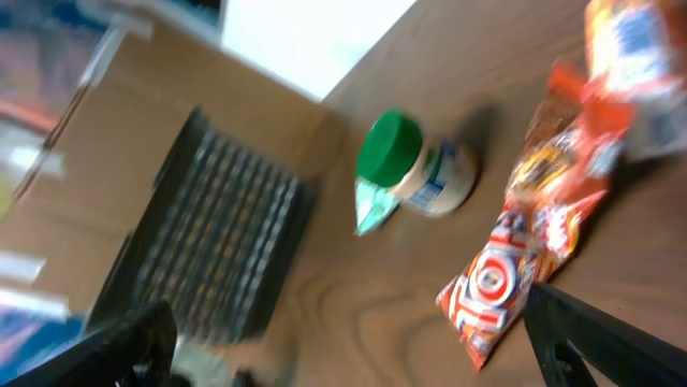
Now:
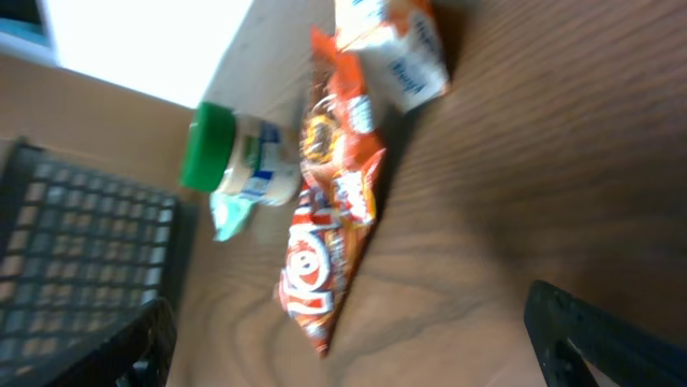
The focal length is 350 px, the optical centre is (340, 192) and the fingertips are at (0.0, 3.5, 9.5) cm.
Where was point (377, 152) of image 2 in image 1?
[597, 192]
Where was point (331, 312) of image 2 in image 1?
[501, 330]
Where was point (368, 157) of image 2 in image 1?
[586, 196]
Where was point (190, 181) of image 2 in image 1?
[371, 177]
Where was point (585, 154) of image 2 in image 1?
out of view
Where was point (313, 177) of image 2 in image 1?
[516, 203]
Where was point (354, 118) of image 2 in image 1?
[596, 160]
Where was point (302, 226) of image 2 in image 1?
[497, 245]
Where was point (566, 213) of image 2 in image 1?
out of view
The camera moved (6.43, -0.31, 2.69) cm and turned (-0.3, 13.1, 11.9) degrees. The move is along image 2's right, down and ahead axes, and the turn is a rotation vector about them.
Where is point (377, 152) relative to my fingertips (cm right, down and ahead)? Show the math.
In image 1: (597, 192)
Lens distortion: small
With the camera's turn undone = (597, 192) rotated by (0.3, -13.1, -11.9) degrees = (486, 151)
Parallax in x = 486 - 377 = 109 px
Pixels from centre = 486 - 340 = 146 px
Depth = (focal length * move right - pixels from centre * move ahead) / parallax = (350 * 6.43 - 146 * 2.69) / 109 = (2250.5 - 392.74) / 109 = 1857.76 / 109 = 17.0 cm
Right of the camera = (x - centre x) * depth / focal length = (377 - 340) * 17.0 / 350 = 1.8 cm
Down from the camera = (y - centre y) * depth / focal length = (152 - 192) * 17.0 / 350 = -1.9 cm
Offset = (right, down, depth) - fingertips = (1.8, -1.9, 17.0) - (0.0, 3.5, 9.5) = (1.8, -5.4, 7.5) cm
Between the fingers? no
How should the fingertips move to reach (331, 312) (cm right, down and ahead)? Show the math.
In image 1: (501, 330)
Lens distortion: small
With the camera's turn undone = (501, 330) rotated by (0.3, -13.1, -11.9) degrees = (434, 292)
Parallax in x = 434 - 331 = 103 px
Pixels from centre = 434 - 340 = 94 px
Depth = (focal length * move right - pixels from centre * move ahead) / parallax = (350 * 6.43 - 94 * 2.69) / 103 = (2250.5 - 252.86) / 103 = 1997.64 / 103 = 19.4 cm
Right of the camera = (x - centre x) * depth / focal length = (331 - 340) * 19.4 / 350 = -0.5 cm
Down from the camera = (y - centre y) * depth / focal length = (312 - 192) * 19.4 / 350 = 6.7 cm
Offset = (right, down, depth) - fingertips = (-0.5, 6.7, 19.4) - (0.0, 3.5, 9.5) = (-0.5, 3.2, 9.9) cm
Between the fingers? no
